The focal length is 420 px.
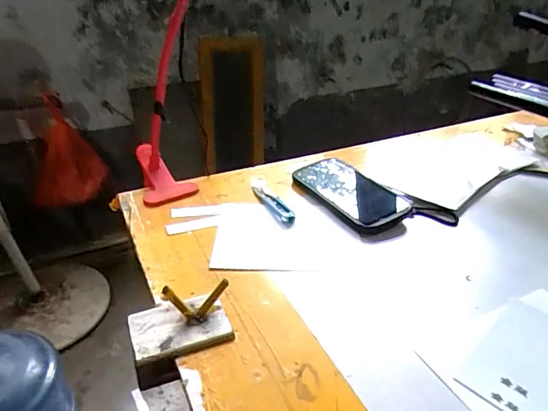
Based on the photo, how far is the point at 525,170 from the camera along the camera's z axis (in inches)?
24.26

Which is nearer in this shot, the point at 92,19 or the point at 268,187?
the point at 268,187

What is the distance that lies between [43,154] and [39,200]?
16.5 cm

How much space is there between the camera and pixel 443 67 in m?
1.842

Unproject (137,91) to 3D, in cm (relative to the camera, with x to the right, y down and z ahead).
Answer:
(-45.8, -38.1, 140.6)

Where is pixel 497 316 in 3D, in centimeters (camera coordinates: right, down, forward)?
(20.5, 10.2, 38.4)

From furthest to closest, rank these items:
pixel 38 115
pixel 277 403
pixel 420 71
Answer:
1. pixel 420 71
2. pixel 38 115
3. pixel 277 403

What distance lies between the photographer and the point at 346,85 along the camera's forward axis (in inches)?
72.05

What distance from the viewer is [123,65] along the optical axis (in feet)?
4.457

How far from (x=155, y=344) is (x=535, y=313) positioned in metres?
0.340

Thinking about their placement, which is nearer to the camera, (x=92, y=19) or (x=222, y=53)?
(x=92, y=19)

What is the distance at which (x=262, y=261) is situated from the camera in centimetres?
43.8

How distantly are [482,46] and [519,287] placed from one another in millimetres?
1863

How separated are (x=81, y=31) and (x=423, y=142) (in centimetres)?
112.7

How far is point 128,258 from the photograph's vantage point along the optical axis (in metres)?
1.516

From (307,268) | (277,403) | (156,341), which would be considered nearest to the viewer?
(277,403)

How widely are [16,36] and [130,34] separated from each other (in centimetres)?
34.1

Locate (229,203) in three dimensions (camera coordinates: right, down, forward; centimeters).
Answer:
(-5.8, -0.2, 54.0)

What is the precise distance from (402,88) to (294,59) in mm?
651

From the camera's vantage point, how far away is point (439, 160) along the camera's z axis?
70.4cm

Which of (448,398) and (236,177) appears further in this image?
(236,177)

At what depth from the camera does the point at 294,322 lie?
14.71 inches

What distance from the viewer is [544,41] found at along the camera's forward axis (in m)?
1.911
